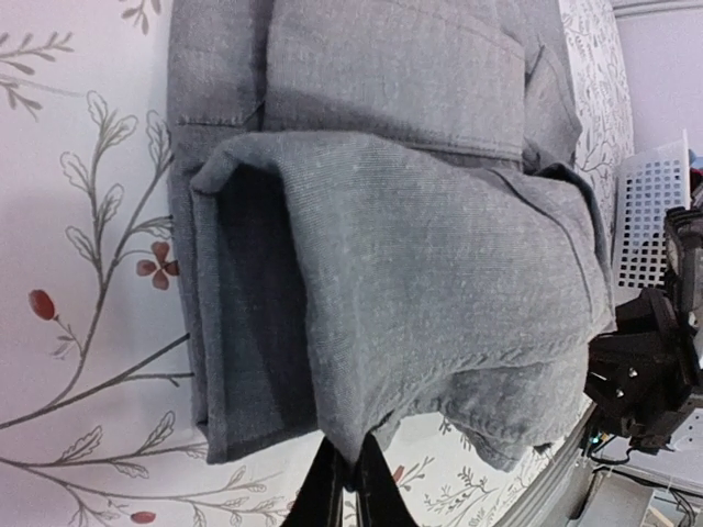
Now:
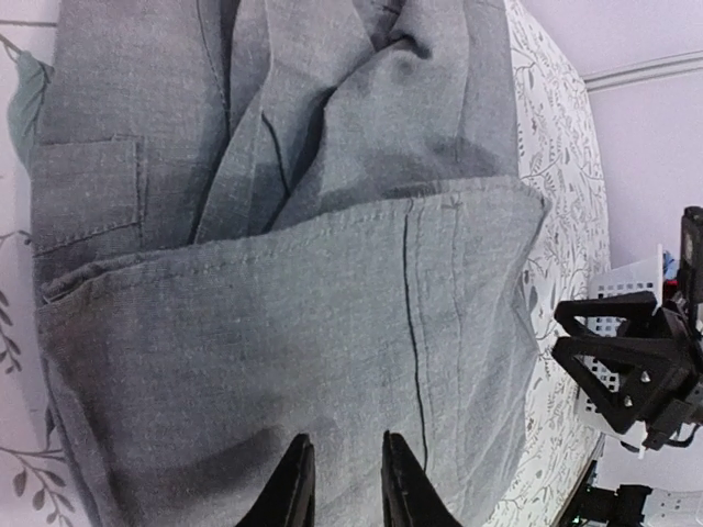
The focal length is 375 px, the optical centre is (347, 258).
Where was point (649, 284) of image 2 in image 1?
[676, 166]
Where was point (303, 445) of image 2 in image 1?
on the gripper
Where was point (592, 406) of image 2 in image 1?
[625, 280]
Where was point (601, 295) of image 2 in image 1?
[629, 175]
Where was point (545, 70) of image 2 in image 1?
out of view
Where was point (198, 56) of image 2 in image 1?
out of view
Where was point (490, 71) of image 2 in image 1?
out of view
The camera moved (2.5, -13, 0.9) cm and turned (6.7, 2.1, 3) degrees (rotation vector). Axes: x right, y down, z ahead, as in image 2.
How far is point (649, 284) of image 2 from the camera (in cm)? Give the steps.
In image 1: (676, 166)
Lens distortion: too large to triangulate
Depth by eye ~ 34.1 cm
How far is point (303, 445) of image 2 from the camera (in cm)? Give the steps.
In image 1: it moves with the camera, so can't triangulate
Depth by eye ~ 8.3 cm
